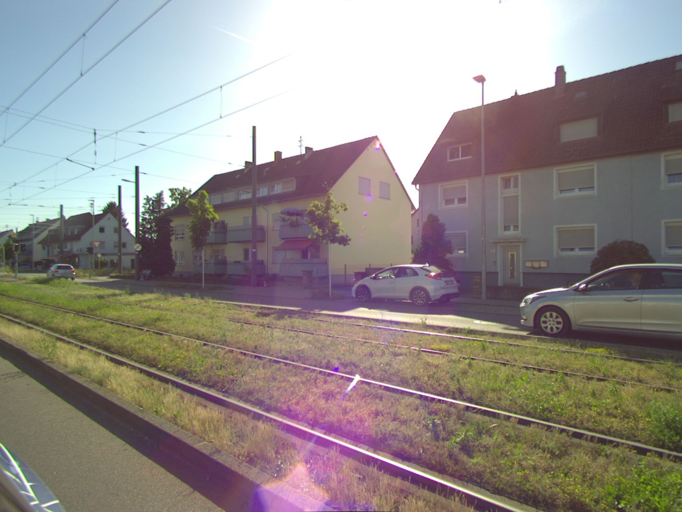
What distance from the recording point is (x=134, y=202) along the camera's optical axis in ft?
127

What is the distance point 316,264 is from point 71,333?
870 inches

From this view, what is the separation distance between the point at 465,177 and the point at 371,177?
1276 centimetres

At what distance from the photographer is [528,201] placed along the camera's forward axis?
21494 millimetres

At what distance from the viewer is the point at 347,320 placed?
12.1 metres

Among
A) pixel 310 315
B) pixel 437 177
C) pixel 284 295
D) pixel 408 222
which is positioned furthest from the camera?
pixel 408 222

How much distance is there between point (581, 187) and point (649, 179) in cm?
278

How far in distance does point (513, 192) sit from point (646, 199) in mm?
5991

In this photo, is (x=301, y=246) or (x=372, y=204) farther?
(x=372, y=204)

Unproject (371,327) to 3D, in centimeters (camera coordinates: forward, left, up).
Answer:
(1009, -73, -166)

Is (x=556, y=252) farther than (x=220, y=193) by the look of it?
No

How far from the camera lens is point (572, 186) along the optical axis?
20.4 m

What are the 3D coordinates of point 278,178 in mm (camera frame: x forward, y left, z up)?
(40352, 5846, 7126)

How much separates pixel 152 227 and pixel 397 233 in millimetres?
23649

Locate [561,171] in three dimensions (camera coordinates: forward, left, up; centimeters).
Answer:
(2044, -1076, 401)

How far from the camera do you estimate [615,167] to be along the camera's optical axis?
61.9 feet

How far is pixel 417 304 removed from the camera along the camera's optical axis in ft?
48.6

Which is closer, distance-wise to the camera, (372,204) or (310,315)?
(310,315)

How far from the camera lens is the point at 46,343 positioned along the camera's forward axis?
7.84m

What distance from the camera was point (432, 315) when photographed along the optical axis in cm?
1352

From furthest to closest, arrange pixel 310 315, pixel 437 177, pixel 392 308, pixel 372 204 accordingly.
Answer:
pixel 372 204, pixel 437 177, pixel 392 308, pixel 310 315

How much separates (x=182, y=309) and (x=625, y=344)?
12.1 meters

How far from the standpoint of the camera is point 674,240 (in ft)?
57.8
